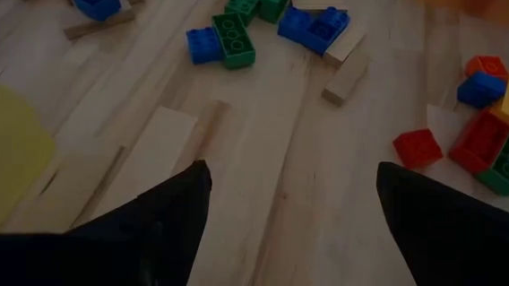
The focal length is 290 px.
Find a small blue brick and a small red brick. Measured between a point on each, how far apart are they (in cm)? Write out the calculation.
Small blue brick: pixel (481, 90), depth ≈ 31.4 cm
Small red brick: pixel (418, 148), depth ≈ 27.7 cm
Gap in the image plane ≈ 10.8 cm
Depth gap = 31.4 - 27.7 = 3.7 cm
Straight-line distance = √(gap in the image plane² + depth gap²) = √(10.8² + 3.7²) = 11.4 cm
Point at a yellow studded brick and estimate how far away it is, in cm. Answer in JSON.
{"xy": [507, 108], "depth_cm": 29.9}
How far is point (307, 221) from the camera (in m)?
0.251
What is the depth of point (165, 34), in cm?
33.5
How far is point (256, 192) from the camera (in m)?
0.258
